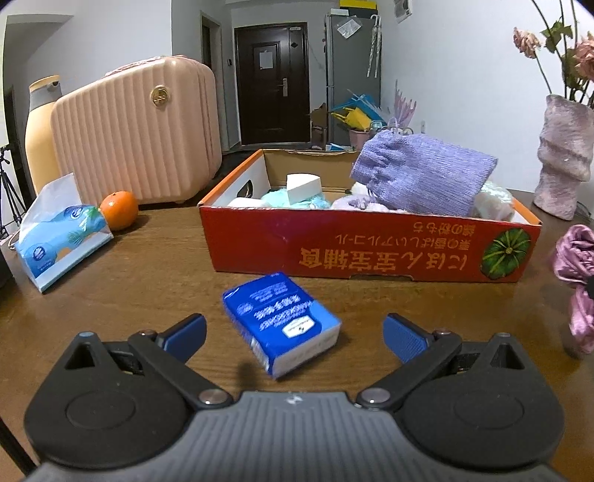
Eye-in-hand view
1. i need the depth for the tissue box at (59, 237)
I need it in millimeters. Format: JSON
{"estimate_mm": 245}
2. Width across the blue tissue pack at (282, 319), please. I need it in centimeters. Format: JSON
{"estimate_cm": 5.5}
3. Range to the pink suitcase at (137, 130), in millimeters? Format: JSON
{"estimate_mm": 336}
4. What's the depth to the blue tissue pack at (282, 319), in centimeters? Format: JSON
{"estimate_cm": 17.4}
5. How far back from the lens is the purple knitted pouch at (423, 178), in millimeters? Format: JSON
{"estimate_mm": 226}
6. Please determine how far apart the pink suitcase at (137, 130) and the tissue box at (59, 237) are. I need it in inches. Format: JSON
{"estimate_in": 7.6}
